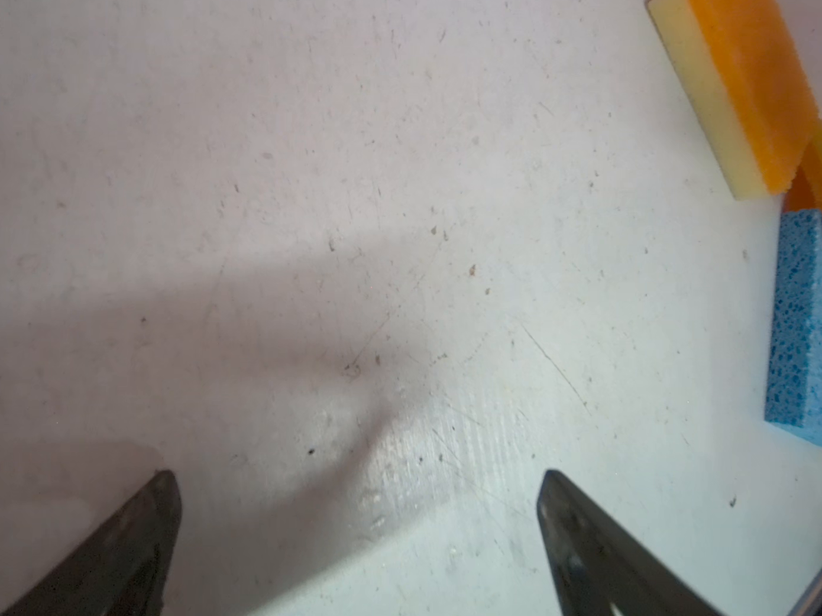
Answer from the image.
**Measured only along the gripper's pointing direction, how far away from the fingertips is the blue sponge @ <816, 369>? Use metres.**
0.106

**Where does the orange-and-pale-yellow foam sponge @ <714, 12> lie vertically with respect to the gripper's line of approach, according to the wrist camera? Use metres. Positive means down.**
-0.106

**By how much should the gripper move forward to bring its tips level with the orange-and-pale-yellow foam sponge @ <714, 12>? Use metres.**
0.155

**so is the blue sponge @ <816, 369> left of the tool tip or what
True or false?**
false

**On which side, left or right, of the fingers is the orange-and-pale-yellow foam sponge @ <714, 12>?**
right

